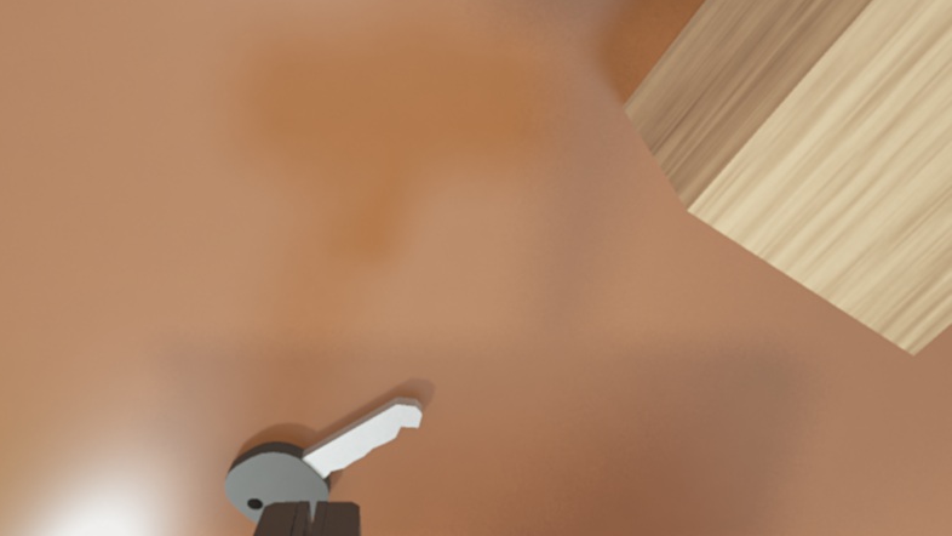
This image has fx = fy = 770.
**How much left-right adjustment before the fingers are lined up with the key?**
0.3 inches to the left

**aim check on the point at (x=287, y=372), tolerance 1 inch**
yes

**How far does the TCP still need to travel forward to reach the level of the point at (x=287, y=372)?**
about 1.8 inches

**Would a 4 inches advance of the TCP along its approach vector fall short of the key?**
no

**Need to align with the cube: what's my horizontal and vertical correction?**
2.7 inches to the right, 2.7 inches up

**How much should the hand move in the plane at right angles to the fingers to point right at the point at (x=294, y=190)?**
0.3 inches to the left, 1.6 inches up

